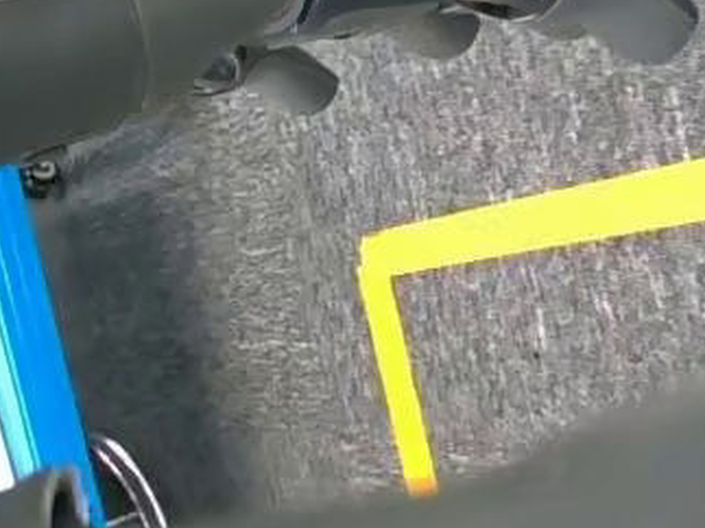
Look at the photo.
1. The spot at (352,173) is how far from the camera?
0.662 m.
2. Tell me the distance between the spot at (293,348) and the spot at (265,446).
0.098 m.
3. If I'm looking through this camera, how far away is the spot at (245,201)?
0.758 m.
